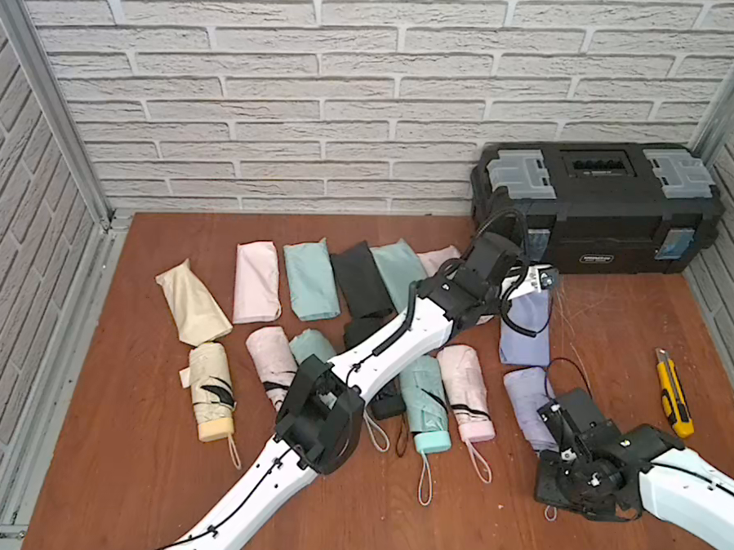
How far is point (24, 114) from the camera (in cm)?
97.5
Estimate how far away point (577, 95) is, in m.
1.074
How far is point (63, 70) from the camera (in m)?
1.014
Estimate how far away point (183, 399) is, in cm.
96.1
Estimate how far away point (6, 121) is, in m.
0.928
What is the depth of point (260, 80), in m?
1.042
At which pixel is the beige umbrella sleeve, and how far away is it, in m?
(197, 316), 1.040 m
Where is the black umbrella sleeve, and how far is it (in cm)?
(362, 287), 109.8 cm
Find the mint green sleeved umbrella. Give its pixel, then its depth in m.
(309, 275), 1.117 m
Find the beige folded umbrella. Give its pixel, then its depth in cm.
(206, 377), 94.7 cm
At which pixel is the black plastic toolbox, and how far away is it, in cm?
(628, 207), 102.0 cm
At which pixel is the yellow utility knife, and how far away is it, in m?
(673, 397), 0.955 m
